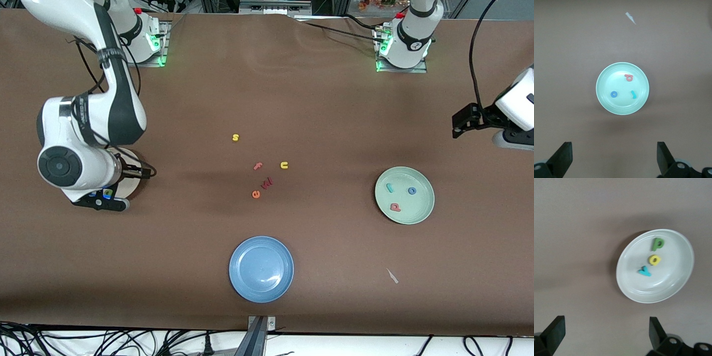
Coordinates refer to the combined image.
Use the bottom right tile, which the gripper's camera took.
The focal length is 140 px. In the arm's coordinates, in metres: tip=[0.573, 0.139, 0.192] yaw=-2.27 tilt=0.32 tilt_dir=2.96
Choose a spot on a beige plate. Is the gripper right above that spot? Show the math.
Beige plate: pixel (655, 266)
Spot straight below the gripper: (599, 261)
Gap right in the image ≈ 0.145 m
Gap up in the image ≈ -0.025 m
Image right, in the arm's axes = (cos(yaw), sin(yaw)) = (cos(-2.27), sin(-2.27)) = (-0.644, -0.765)
Image up, in the arm's axes = (-sin(yaw), cos(yaw)) = (0.765, -0.644)
Move = gap right × image right + gap up × image up = 0.145 × (-0.644, -0.765) + (-0.025) × (0.765, -0.644) = (-0.113, -0.095) m
New position = tip + move = (0.573, 0.139) + (-0.113, -0.095) = (0.460, 0.044) m
Length of the move = √((-0.113)² + (-0.095)²) = 0.148 m
Lined up (within 0.02 m)? 0.148 ≥ 0.02, so no
